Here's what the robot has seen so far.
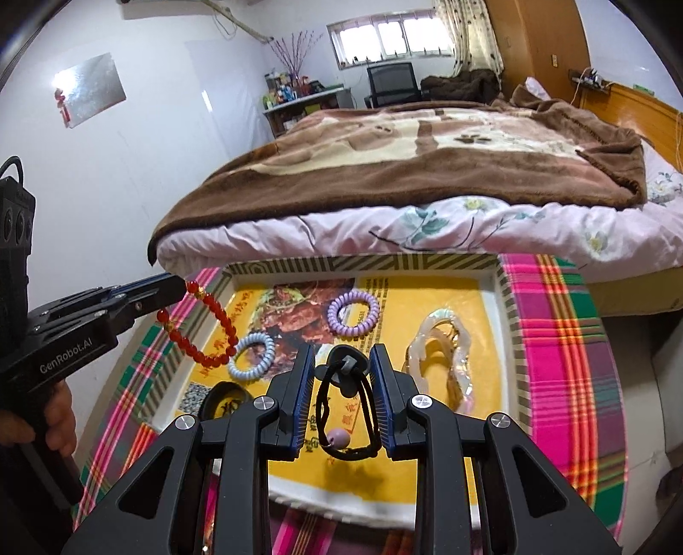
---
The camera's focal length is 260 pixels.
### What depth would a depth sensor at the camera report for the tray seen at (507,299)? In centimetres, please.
About 19.0 cm

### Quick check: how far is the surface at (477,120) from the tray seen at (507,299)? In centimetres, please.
About 119.4 cm

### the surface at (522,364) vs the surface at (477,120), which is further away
The surface at (477,120)

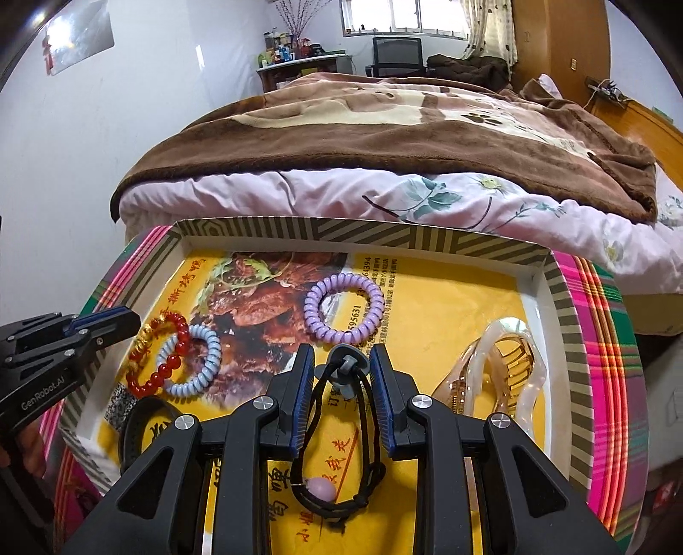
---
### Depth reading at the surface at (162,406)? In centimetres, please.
About 12.3 cm

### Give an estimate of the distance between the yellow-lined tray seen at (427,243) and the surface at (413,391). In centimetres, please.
About 11.7 cm

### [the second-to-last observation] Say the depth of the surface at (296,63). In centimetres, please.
About 186.7 cm

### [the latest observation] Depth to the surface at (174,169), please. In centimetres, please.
About 45.7 cm

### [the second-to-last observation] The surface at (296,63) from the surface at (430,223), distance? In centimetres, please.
About 260.5 cm

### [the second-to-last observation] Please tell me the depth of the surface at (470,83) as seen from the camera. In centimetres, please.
About 143.4 cm

